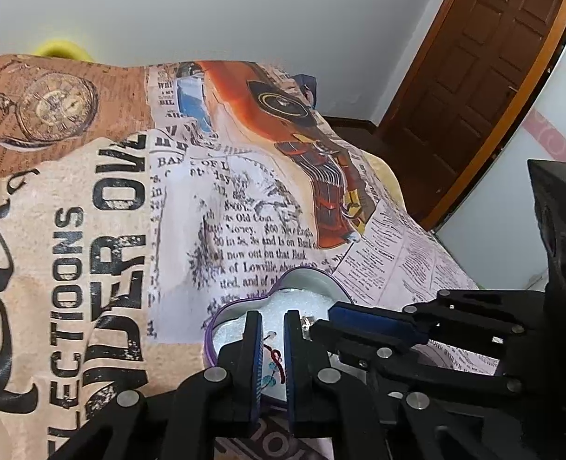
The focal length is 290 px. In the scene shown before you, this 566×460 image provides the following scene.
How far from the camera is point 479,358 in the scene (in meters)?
0.206

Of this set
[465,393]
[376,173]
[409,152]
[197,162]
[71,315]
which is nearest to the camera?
[465,393]

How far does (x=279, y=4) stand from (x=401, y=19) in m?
0.925

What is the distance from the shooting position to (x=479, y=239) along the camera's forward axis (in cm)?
102.5

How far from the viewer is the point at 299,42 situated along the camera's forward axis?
4.196ft

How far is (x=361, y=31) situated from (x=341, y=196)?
1.622 metres

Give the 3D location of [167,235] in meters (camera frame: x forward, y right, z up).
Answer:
(0.184, -0.078, -0.003)

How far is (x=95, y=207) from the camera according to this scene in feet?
0.565

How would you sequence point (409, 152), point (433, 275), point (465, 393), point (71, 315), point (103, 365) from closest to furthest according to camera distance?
point (465, 393)
point (103, 365)
point (71, 315)
point (433, 275)
point (409, 152)

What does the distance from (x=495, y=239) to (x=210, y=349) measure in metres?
1.240

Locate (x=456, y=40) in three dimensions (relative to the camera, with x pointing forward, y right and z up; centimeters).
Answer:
(129.9, 113.3, 126.3)

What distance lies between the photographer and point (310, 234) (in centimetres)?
25.6

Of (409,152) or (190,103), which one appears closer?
(190,103)

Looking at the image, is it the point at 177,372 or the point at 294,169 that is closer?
the point at 177,372

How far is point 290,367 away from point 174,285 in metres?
0.106

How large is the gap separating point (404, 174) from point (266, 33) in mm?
1274

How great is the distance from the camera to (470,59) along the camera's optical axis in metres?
1.280

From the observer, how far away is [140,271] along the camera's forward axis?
161mm

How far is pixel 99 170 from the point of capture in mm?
183

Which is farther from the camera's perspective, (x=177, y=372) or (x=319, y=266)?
(x=319, y=266)

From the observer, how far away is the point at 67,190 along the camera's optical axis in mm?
165

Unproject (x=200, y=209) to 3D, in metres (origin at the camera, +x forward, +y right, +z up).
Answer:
(0.200, -0.059, 0.015)

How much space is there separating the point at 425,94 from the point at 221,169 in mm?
1958
